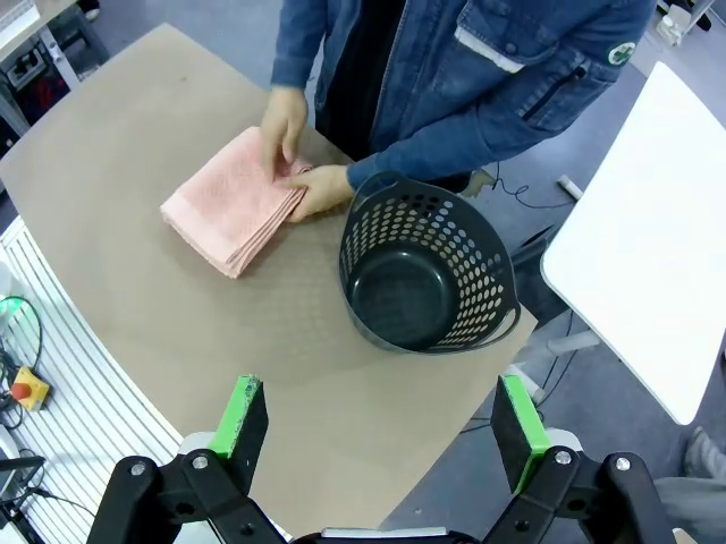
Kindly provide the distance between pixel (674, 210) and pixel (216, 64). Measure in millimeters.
around 1259 mm
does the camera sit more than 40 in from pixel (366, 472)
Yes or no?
no
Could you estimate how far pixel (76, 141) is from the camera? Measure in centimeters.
around 75.3 cm
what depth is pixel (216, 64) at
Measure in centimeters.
around 84.5 cm
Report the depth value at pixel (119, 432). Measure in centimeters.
around 73.1 cm
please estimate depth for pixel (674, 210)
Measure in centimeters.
around 90.3 cm
